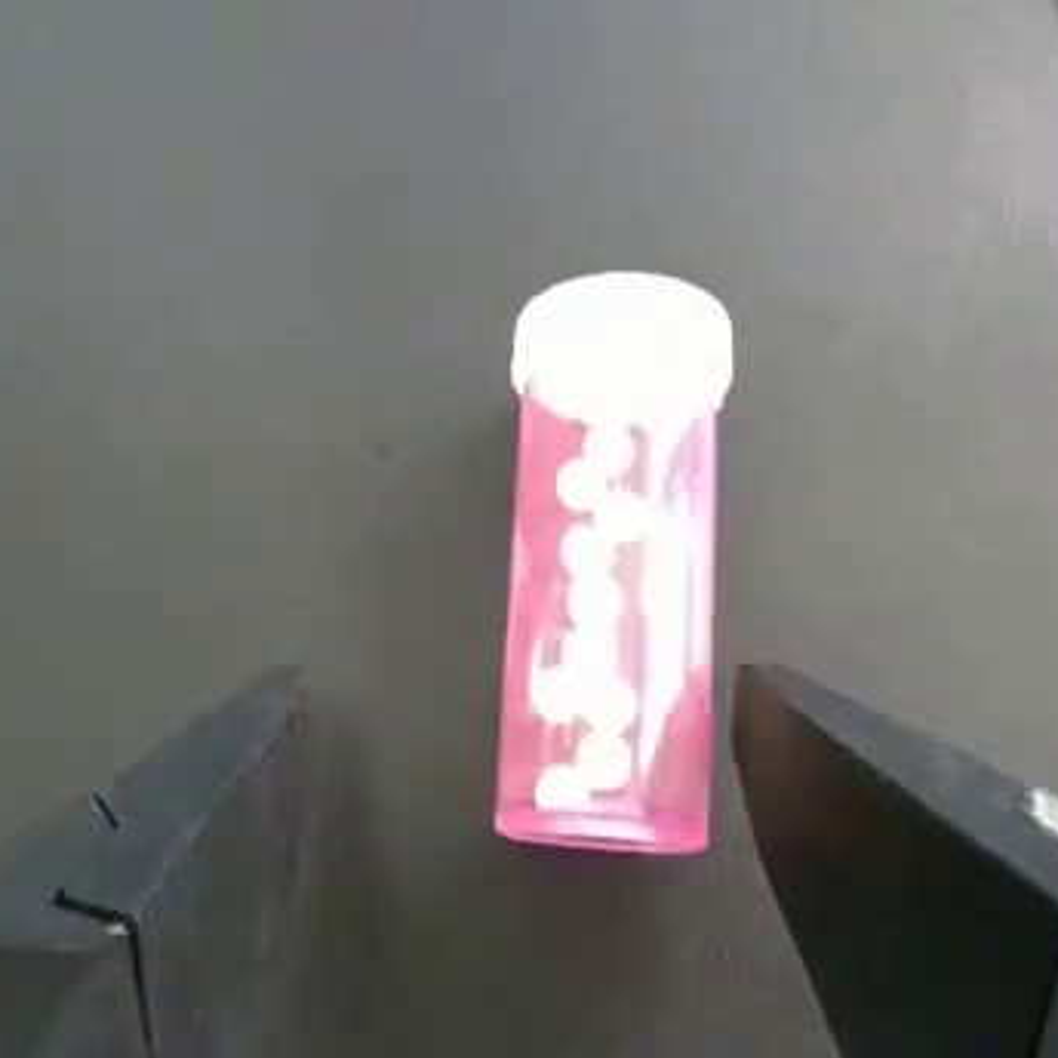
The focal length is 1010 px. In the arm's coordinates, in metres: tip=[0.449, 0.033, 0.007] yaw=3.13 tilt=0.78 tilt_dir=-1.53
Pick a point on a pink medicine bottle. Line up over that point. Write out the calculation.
Pink medicine bottle: pixel (610, 585)
Spot straight below the gripper: (547, 717)
Offset right in the image ~ 0.007 m
Offset up in the image ~ 0.011 m
Image right, in the arm's axes = (cos(yaw), sin(yaw)) = (cos(3.13), sin(3.13)) = (-1.000, 0.012)
Image up, in the arm's axes = (-sin(yaw), cos(yaw)) = (-0.012, -1.000)
Move = offset right * image right + offset up * image up = 0.007 * (-1.000, 0.012) + 0.011 * (-0.012, -1.000) = (-0.007, -0.011) m
Target = tip + move = (0.449, 0.033) + (-0.007, -0.011) = (0.442, 0.022) m
Length of the move = sqrt((-0.007)**2 + (-0.011)**2) = 0.013 m
Lined up before the move (within 0.02 m)? 0.013 < 0.02, so yes
